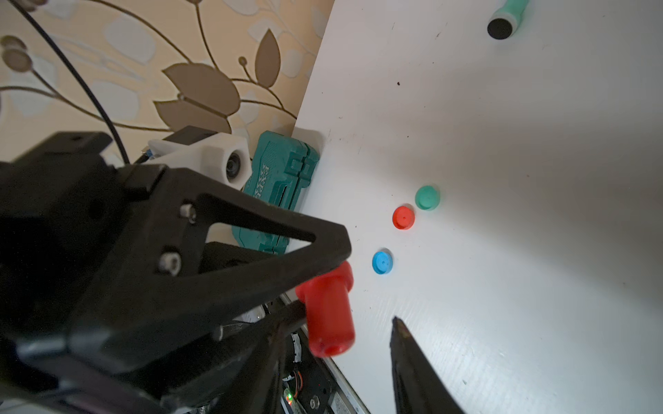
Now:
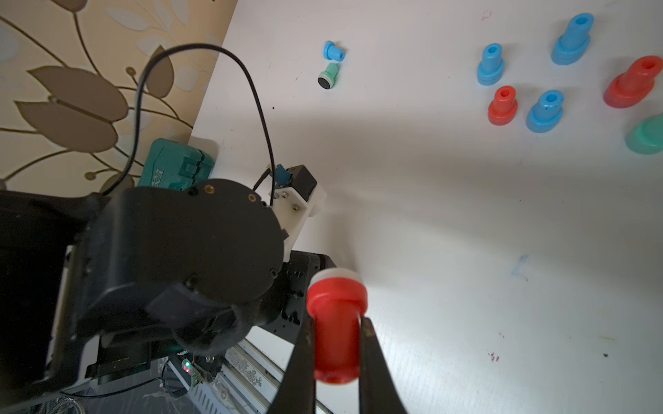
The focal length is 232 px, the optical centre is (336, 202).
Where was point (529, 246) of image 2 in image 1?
out of view
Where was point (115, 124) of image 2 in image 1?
[229, 118]
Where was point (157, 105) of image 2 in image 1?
[265, 96]
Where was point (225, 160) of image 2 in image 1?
[332, 156]
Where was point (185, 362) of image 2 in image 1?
[288, 393]
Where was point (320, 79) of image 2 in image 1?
[495, 22]
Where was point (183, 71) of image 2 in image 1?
[289, 55]
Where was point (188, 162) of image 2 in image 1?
[294, 158]
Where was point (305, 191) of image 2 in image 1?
moved
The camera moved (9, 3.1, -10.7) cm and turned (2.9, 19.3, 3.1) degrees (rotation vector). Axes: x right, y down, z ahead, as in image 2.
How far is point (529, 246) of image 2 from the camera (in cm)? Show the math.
In image 1: out of view, so can't triangulate
Depth ≈ 22.3 cm
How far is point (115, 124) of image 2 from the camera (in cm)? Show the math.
In image 1: (229, 118)
Lens distortion: small
Corrected for the turn = (229, 118) rotated by (-2.9, -19.3, -3.1) degrees = (109, 121)
Shift in x = 109 - 115 = -6 px, too small to triangulate
Depth ≈ 52.6 cm
